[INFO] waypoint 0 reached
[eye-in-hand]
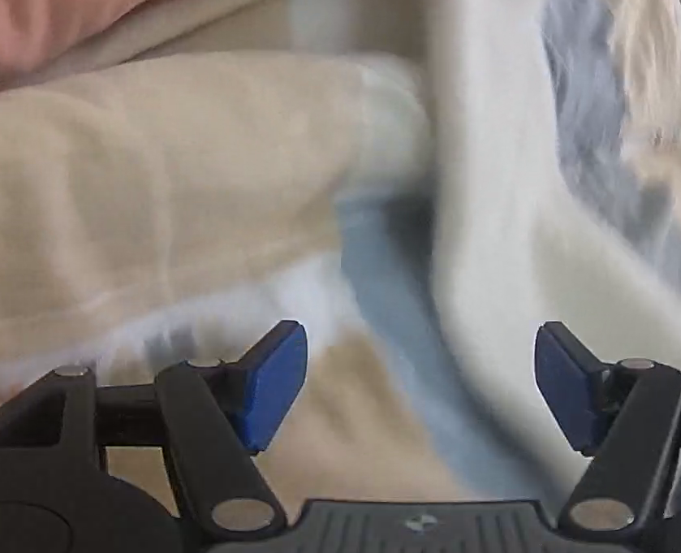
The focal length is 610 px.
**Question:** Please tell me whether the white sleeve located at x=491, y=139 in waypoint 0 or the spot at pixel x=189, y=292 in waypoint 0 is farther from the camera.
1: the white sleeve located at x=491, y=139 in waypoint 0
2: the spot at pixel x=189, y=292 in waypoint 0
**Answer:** 1

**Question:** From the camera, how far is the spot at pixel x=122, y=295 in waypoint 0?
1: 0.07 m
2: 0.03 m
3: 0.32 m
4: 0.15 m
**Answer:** 4

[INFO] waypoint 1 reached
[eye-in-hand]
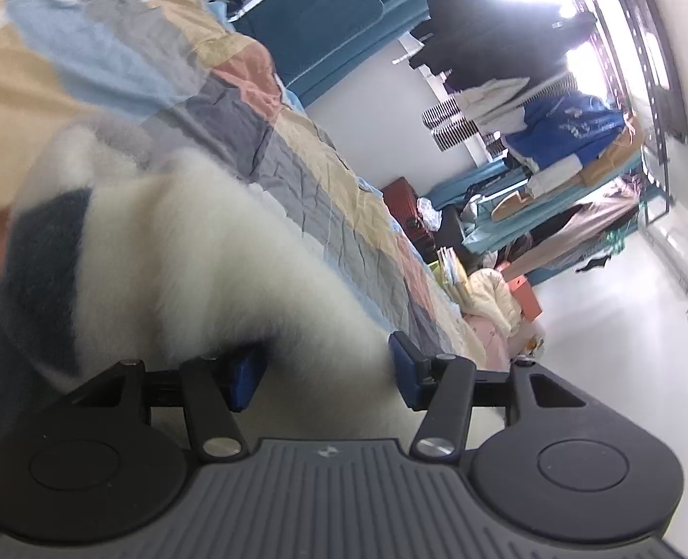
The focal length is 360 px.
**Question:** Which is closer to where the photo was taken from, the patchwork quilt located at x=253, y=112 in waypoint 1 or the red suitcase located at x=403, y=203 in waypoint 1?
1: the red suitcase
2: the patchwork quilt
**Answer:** 2

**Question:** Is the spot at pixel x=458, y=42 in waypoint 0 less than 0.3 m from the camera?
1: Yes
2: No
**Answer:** 1

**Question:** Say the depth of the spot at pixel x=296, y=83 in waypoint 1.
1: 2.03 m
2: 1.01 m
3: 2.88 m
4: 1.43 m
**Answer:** 1

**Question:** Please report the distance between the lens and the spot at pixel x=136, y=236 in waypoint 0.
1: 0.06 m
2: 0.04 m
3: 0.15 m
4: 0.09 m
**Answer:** 3

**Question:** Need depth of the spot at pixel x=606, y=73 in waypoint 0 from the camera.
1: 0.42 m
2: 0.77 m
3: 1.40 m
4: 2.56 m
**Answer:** 1

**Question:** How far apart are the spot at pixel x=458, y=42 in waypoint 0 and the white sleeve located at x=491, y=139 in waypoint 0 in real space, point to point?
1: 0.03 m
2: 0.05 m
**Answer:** 2

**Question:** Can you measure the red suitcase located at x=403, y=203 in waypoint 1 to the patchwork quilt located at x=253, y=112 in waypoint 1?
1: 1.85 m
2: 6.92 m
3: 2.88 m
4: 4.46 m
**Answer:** 1

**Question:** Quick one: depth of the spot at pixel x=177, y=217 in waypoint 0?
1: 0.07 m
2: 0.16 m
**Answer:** 2

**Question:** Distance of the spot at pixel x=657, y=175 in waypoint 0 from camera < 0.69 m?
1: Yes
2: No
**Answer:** 1

